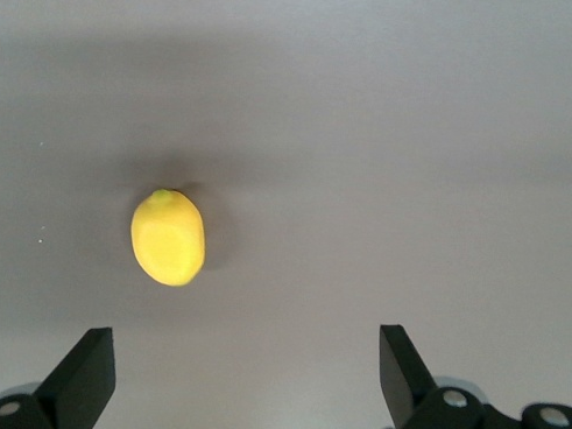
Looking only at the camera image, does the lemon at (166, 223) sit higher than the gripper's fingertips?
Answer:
yes
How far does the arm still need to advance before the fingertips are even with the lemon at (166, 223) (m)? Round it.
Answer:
0.22 meters
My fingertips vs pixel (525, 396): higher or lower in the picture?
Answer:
higher
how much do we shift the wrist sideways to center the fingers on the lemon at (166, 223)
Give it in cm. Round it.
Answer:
left: 8 centimeters
